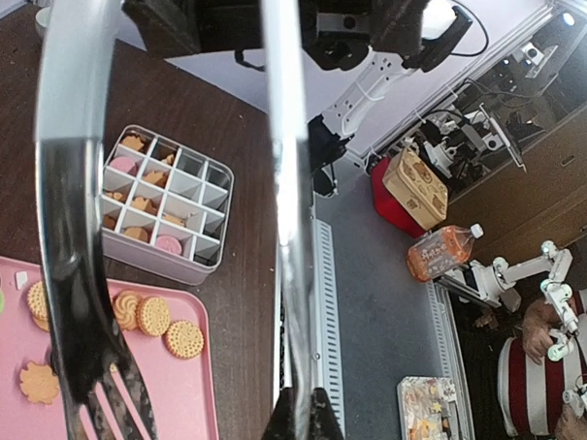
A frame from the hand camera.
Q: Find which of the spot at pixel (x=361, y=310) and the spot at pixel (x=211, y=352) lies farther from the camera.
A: The spot at pixel (x=361, y=310).
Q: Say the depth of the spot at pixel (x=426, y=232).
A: 0.893 meters.
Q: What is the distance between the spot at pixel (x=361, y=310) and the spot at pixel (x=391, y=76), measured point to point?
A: 0.418 meters.
